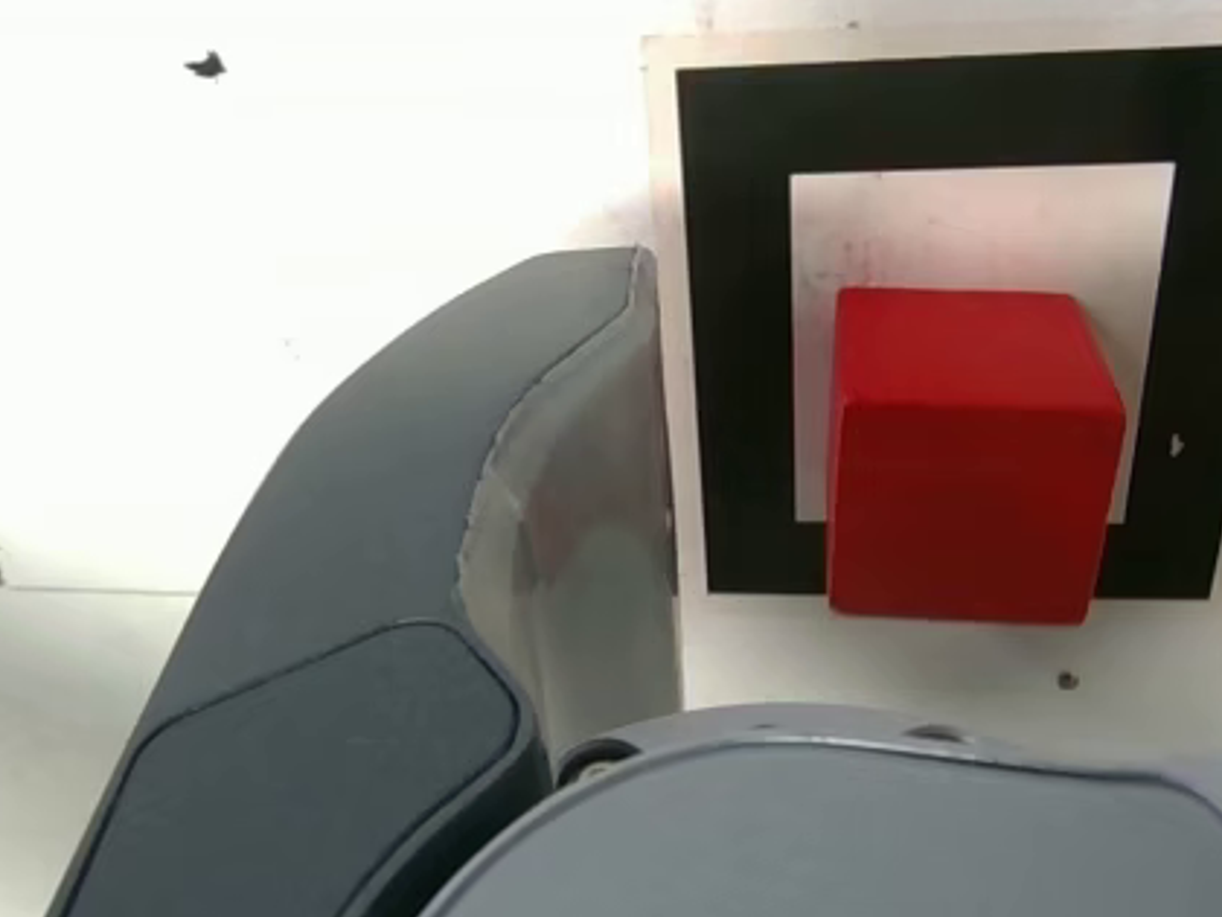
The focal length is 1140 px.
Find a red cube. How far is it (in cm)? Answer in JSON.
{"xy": [976, 400], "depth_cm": 16.4}
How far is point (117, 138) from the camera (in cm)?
20.2
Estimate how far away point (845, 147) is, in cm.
18.7
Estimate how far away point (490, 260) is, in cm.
20.4
